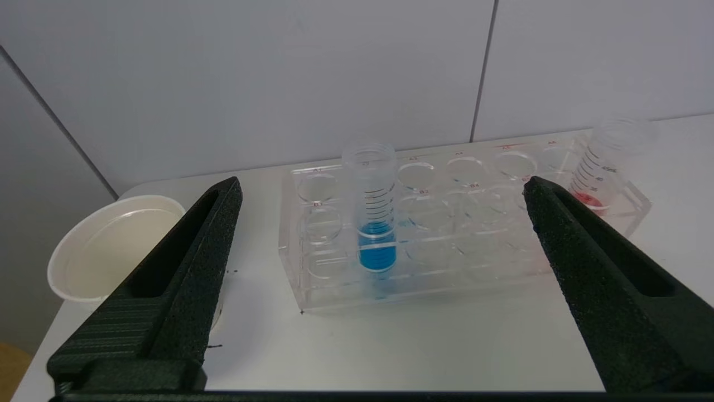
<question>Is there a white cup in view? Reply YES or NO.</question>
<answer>YES</answer>
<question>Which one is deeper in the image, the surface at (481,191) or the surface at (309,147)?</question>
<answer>Comparing how far the surface at (309,147) and the surface at (481,191) are from the camera, the farther is the surface at (309,147).</answer>
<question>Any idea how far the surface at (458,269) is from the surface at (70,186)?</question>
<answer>Straight-line distance, the surface at (458,269) to the surface at (70,186): 18 inches.</answer>
